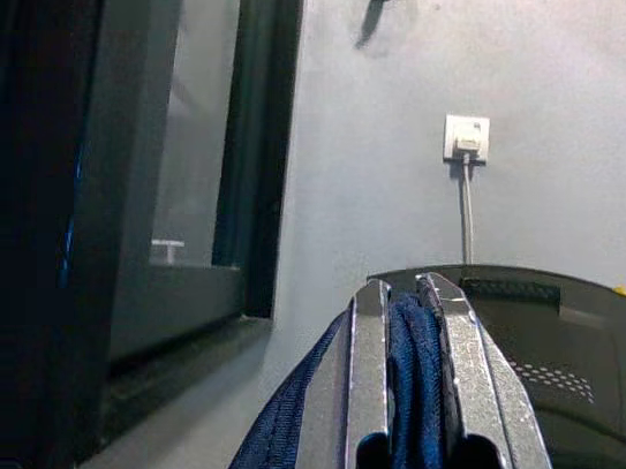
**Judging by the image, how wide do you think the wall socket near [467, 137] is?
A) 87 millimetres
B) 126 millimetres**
A) 87 millimetres

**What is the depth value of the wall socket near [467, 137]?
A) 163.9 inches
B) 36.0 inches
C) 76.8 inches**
B) 36.0 inches

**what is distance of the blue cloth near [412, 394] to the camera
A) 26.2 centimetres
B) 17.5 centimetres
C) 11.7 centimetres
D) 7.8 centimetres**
D) 7.8 centimetres

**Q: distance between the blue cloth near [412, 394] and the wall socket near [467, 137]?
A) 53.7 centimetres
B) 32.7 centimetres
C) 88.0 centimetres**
C) 88.0 centimetres

